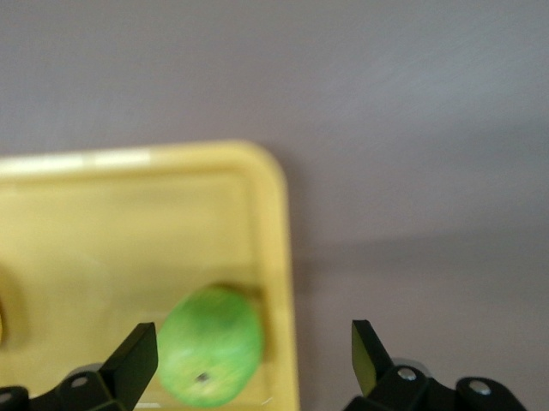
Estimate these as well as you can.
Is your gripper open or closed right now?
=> My gripper is open, with its two black fingers spread apart.
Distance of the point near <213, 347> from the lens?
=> 8.6 in
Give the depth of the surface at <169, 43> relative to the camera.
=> 9.6 in
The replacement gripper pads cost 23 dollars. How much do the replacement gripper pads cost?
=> 23 dollars
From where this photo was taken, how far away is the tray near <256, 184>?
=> 9.4 in
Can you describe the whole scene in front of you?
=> A yellow tray with rounded corners sits on a plain greyish surface, with a round green object that looks like a fruit in it near the right side. Part of another yellow item shows at the left edge of the view. My two black gripper fingers reach in from the bottom, and much of the image is a little blurry.
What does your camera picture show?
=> It shows a green, fruit-like object in a yellow tray on a grey surface, with my black gripper fingers at the bottom.
